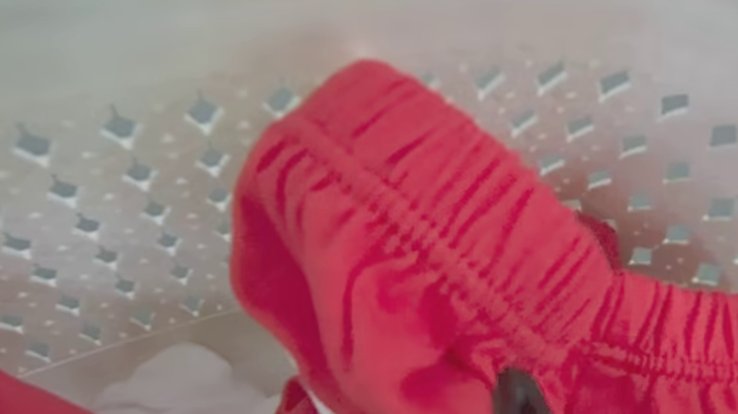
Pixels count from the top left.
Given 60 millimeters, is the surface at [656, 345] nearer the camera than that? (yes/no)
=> No
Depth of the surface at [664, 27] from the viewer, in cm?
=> 11.9 centimeters
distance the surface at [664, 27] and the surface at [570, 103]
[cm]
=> 2.6 centimeters
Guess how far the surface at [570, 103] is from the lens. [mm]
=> 141 millimeters
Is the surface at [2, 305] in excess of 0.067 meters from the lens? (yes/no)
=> Yes
